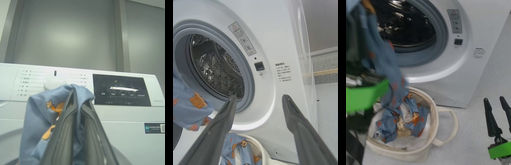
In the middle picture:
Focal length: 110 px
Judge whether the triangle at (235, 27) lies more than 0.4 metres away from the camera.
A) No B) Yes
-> A) No
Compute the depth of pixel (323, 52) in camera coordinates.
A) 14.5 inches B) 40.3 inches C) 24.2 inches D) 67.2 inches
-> B) 40.3 inches
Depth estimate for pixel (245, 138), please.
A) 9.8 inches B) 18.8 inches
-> B) 18.8 inches
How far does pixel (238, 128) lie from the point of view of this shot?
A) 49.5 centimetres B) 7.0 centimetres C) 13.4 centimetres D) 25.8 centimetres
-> A) 49.5 centimetres
